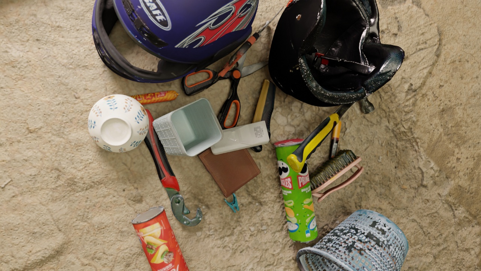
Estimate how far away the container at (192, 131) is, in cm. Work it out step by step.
Edges: (161, 144), (216, 117)
Physical span across the line of sight ≈ 12.0 cm
Apparent span = √((216 − 161)² + (144 − 117)²) = 61 px
Focal length ≈ 340 px
Distance from the camera = focal length × physical span / apparent span = 340 × 12.0 / 61 = 66.9 cm
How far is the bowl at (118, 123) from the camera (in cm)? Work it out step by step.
Edges: (87, 123), (149, 123)
Physical span across the line of sight ≈ 11.6 cm
Apparent span = 149 − 87 = 62 px
Distance from the camera = focal length × physical span / apparent span = 340 × 11.6 / 62 = 63.6 cm
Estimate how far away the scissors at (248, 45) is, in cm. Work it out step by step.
Edges: (282, 7), (221, 77)
Physical span across the line of sight ≈ 19.2 cm
Apparent span = √((282 − 221)² + (77 − 7)²) = 93 px
Distance from the camera = focal length × physical span / apparent span = 340 × 19.2 / 93 = 70.2 cm
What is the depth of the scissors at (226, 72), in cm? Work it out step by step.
Edges: (181, 84), (259, 35)
Physical span across the line of sight ≈ 20.4 cm
Apparent span = √((259 − 181)² + (84 − 35)²) = 92 px
Distance from the camera = focal length × physical span / apparent span = 340 × 20.4 / 92 = 75.4 cm
